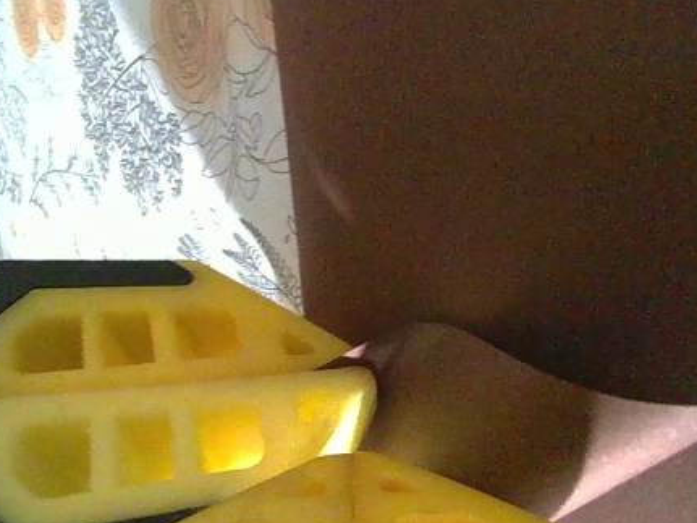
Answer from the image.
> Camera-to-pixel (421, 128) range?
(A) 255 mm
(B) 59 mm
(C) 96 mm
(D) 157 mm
C
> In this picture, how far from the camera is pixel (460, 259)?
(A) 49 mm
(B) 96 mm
B
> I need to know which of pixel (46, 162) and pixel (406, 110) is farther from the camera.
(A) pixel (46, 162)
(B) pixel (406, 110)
A
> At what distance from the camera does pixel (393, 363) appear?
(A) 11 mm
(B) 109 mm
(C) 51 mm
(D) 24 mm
B
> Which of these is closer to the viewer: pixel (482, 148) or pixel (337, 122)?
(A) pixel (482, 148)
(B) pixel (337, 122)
A
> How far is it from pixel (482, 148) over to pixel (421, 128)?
12 mm
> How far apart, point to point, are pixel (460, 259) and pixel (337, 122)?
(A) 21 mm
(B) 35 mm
B
